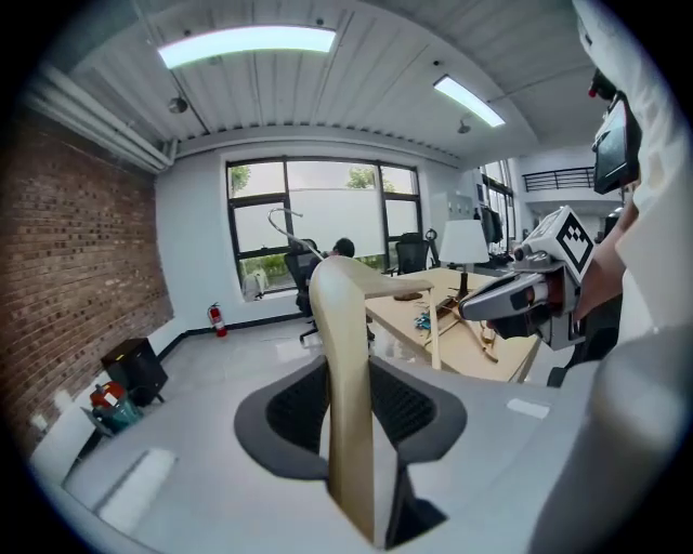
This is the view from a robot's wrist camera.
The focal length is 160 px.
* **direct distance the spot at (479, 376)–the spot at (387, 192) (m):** 3.25
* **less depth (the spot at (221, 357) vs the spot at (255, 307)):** spot at (221, 357)
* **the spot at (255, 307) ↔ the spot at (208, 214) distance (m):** 1.50
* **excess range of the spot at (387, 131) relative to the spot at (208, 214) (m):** 0.36
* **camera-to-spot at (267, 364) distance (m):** 1.39
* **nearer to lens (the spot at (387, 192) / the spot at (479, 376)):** spot at (479, 376)
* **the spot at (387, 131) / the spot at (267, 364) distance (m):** 3.68
